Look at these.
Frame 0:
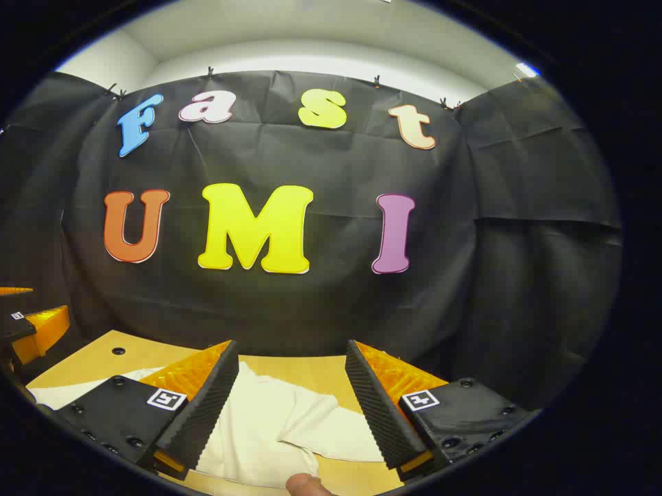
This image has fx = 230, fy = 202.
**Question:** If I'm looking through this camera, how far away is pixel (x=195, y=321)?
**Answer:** Roughly 0.634 m

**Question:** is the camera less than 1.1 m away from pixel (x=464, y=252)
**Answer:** Yes

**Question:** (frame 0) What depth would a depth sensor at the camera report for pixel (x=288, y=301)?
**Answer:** Roughly 0.719 m

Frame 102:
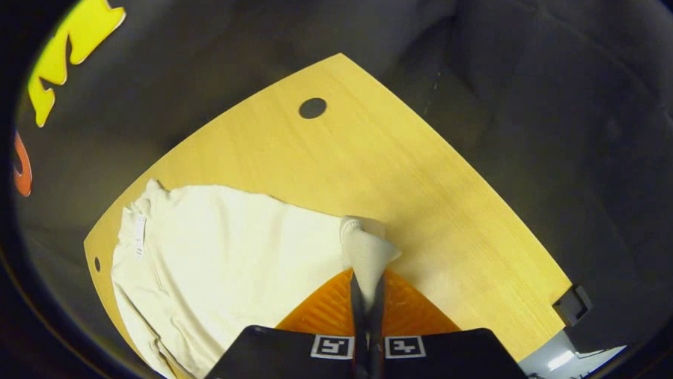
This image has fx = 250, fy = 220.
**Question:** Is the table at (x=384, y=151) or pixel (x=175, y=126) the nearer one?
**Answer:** The table at (x=384, y=151)

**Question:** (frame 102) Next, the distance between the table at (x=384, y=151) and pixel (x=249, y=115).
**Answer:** Roughly 0.315 m

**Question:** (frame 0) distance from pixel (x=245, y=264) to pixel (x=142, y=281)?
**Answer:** Roughly 0.413 m

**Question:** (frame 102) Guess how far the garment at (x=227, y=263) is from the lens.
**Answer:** Roughly 0.336 m

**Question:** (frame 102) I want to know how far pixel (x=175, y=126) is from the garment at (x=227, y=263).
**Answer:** Roughly 0.401 m

